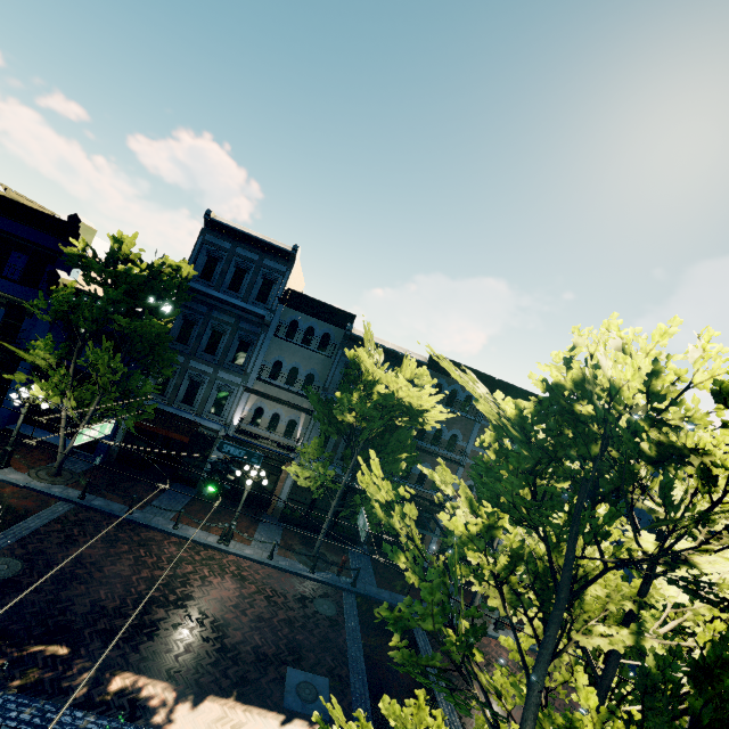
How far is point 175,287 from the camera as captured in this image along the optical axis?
16359 mm

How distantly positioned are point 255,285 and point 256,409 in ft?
23.0

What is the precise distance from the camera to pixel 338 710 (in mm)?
4727

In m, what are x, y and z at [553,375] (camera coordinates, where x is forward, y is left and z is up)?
(5.08, -2.63, -0.15)

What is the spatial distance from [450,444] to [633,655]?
52.9 feet

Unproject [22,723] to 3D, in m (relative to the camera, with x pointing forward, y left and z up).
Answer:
(7.48, 7.02, -7.37)

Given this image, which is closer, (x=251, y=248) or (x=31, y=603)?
(x=31, y=603)

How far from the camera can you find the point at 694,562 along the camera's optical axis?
14.8 ft

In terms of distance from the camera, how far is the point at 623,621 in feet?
16.8

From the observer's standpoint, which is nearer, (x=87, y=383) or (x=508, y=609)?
(x=508, y=609)

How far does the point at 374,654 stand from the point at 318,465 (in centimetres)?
699

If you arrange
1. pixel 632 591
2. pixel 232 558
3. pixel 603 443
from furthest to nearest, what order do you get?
1. pixel 232 558
2. pixel 632 591
3. pixel 603 443

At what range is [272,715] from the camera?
960 cm

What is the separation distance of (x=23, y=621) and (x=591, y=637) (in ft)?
43.3

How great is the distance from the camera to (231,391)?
20.3 m

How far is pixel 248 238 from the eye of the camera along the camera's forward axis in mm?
20156

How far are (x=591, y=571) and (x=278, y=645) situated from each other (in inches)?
437

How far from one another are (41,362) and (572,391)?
18.2 m

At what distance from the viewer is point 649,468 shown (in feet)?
15.6

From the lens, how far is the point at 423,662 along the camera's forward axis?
387 cm

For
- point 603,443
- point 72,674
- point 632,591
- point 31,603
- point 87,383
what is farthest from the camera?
point 87,383

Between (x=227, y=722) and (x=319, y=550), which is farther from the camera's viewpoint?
(x=319, y=550)

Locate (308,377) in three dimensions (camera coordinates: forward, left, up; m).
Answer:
(21.06, 3.26, -0.76)
